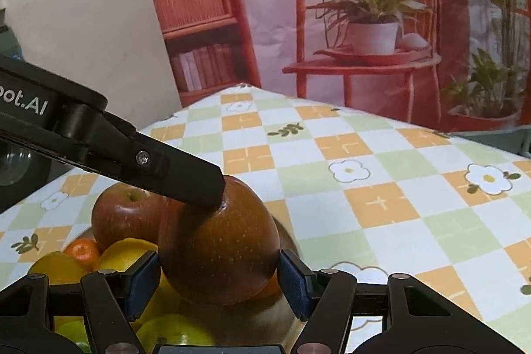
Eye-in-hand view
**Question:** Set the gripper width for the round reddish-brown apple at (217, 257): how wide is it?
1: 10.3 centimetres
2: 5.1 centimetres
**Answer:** 2

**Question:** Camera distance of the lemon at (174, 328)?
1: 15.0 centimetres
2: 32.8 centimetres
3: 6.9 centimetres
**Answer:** 1

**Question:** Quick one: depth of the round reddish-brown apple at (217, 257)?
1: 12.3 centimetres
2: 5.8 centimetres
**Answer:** 1

